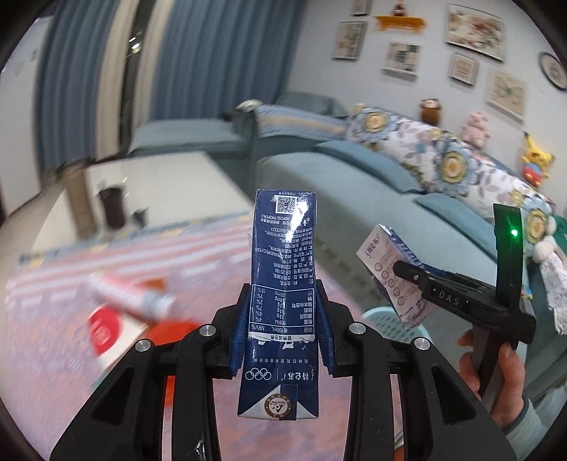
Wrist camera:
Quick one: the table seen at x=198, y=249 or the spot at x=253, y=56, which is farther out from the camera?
The spot at x=253, y=56.
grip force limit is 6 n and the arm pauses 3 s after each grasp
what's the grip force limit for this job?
6 n
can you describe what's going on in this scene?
a black gripper is holding up a dark blue carton covered in white print, in what looks like a living room. behind it there's a table with a pinkish patterned cover and some blurry items on it, plus grey-blue seating with floral cushions and plush toys. another black gripper on the right, with a hand on it, is holding a printed packet.
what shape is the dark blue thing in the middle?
it's a tall, narrow rectangular box.
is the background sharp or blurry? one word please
blurry
